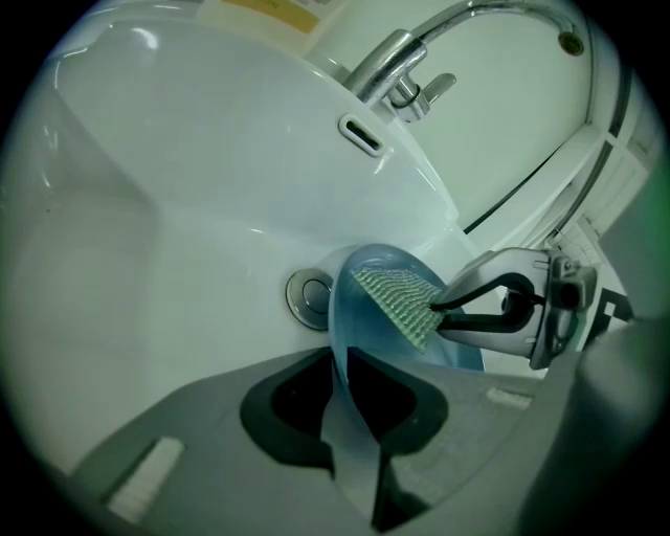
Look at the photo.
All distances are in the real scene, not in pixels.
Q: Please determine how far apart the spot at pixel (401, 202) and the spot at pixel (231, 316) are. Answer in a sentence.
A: I'd say 21.5 cm.
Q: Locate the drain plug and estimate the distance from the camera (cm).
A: (309, 298), 12.4 cm
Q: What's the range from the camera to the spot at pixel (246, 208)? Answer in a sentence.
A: Its depth is about 11.8 cm.
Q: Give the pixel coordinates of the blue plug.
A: I don't see the blue plug anywhere in the frame.
